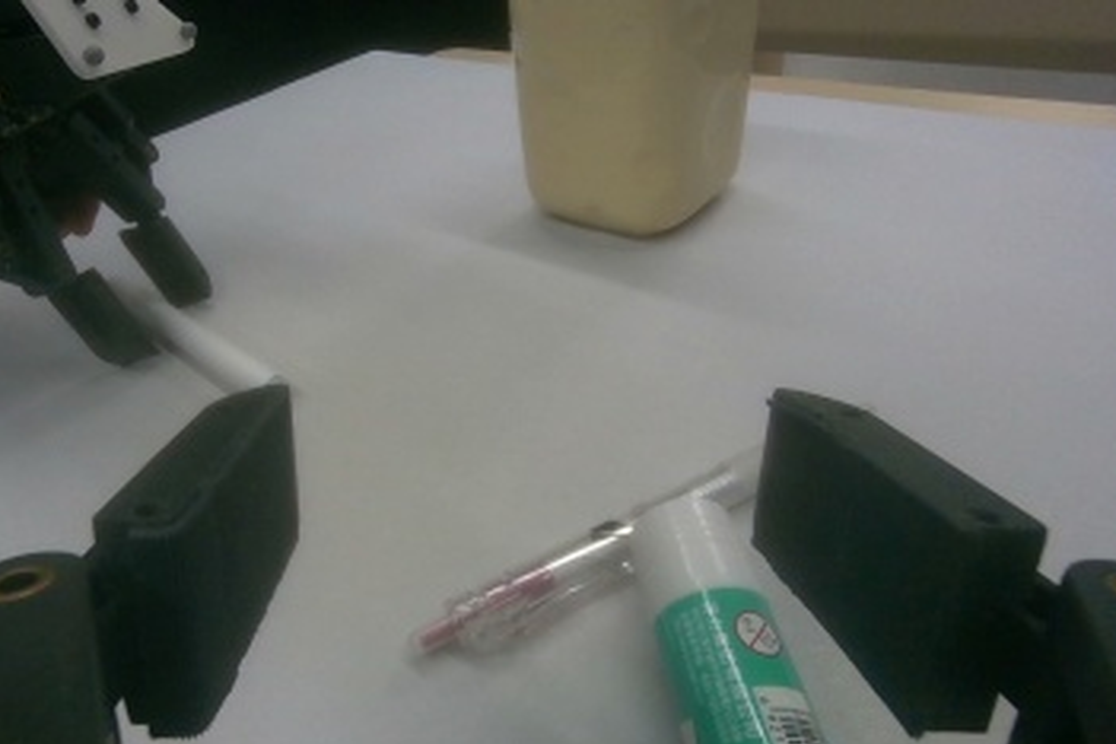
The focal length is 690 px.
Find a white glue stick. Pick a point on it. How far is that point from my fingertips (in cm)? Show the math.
Where the fingertips would meet: at (517, 421), depth ≈ 11.2 cm
White glue stick: at (748, 723), depth ≈ 12.3 cm
Forward = object depth - fingertip depth = 12.3 - 11.2 = 1.1 cm
Right of the fingertips ≈ 4.2 cm
Down from the fingertips ≈ 5.5 cm
Distance = √(forward² + right² + down²) = √(1.1² + 4.2² + 5.5²) = 7.0 cm
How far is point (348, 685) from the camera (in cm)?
16.6
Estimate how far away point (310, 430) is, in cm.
24.2
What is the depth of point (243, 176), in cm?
44.4
